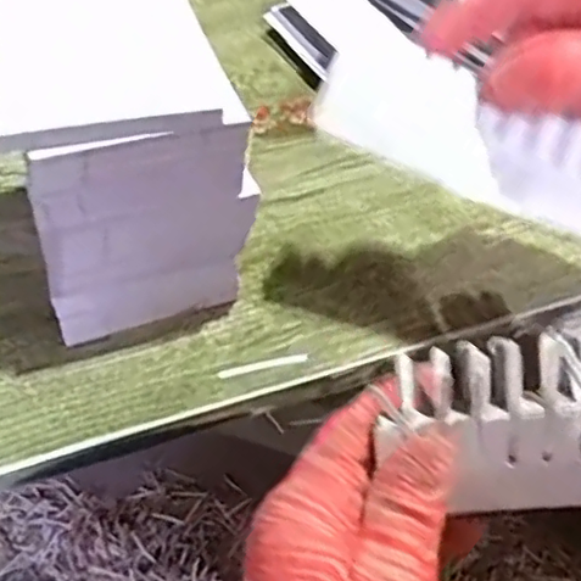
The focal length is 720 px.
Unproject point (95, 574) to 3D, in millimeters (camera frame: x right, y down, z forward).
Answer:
(-199, 289, 717)

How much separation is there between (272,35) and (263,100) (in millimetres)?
67

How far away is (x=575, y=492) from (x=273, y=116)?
274 mm

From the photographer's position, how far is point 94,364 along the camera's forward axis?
12.15 inches

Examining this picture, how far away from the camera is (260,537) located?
23.3 centimetres

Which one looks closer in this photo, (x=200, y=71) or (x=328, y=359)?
(x=200, y=71)

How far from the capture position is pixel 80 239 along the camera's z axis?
0.278 metres

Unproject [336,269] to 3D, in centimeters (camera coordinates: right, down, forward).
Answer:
(2.3, -1.0, 35.1)

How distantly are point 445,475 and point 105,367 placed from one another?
15.4 centimetres

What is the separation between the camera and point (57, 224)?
27.2cm

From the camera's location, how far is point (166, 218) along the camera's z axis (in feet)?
0.942

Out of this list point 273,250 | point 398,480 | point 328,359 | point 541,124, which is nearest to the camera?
point 398,480

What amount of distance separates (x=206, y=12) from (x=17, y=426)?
1.115 ft

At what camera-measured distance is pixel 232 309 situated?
33.2 cm

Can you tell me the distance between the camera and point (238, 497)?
78.3 cm

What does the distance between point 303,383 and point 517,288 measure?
4.64 inches

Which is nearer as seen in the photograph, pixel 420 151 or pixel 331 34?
pixel 420 151

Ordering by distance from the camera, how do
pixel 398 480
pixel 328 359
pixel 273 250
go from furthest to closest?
pixel 273 250 → pixel 328 359 → pixel 398 480

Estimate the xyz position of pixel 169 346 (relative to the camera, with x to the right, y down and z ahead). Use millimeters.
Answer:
(-54, 25, 317)

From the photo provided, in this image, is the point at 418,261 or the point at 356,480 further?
the point at 418,261

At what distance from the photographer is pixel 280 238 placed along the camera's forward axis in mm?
364

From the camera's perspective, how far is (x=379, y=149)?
0.935 ft

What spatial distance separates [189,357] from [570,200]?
6.63 inches
